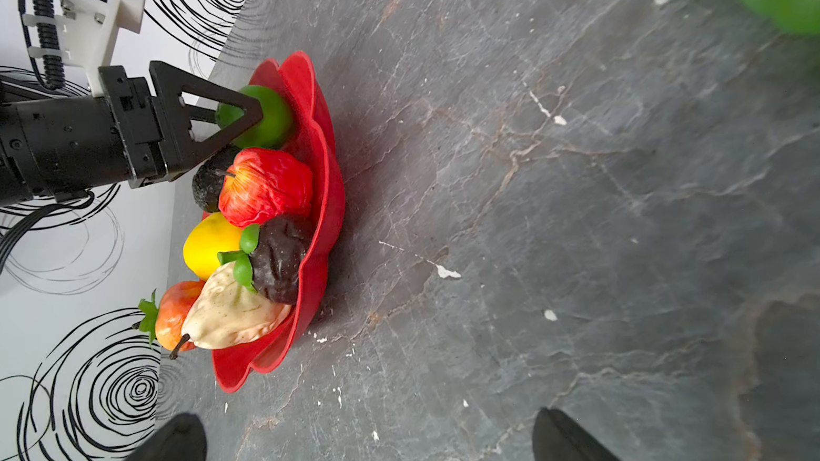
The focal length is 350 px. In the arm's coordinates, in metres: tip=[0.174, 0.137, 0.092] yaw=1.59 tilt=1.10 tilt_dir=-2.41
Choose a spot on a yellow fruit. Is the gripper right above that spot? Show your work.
Yellow fruit: at (215, 236)
Spot straight below the gripper: (527, 393)
Gap right in the image ≈ -0.240 m
Gap up in the image ≈ 0.101 m
Image right, in the arm's axes = (cos(yaw), sin(yaw)) = (cos(1.59), sin(1.59)) = (-0.019, 1.000)
Image up, in the arm's axes = (-sin(yaw), cos(yaw)) = (-1.000, -0.019)
Move = gap right × image right + gap up × image up = -0.240 × (-0.019, 1.000) + 0.101 × (-1.000, -0.019) = (-0.096, -0.242) m
New position = tip + move = (0.174, 0.137) + (-0.096, -0.242) = (0.078, -0.105) m
Distance to move = √((-0.096)² + (-0.242)²) = 0.260 m
Lined up (within 0.02 m)? 0.260 ≥ 0.02, so no
